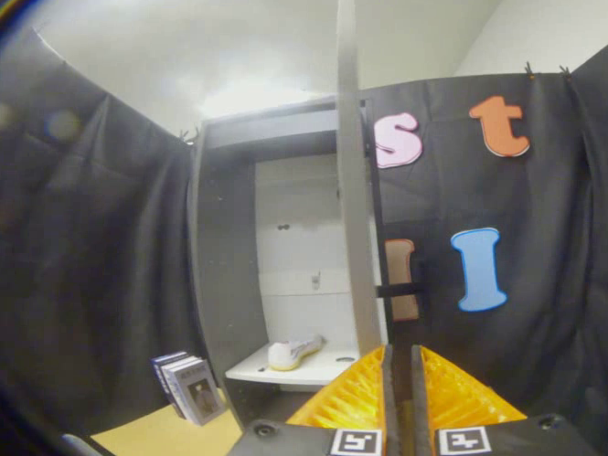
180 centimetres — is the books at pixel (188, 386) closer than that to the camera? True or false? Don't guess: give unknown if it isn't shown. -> true
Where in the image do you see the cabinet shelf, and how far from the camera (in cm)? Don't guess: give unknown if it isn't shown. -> (261, 371), 56.2 centimetres
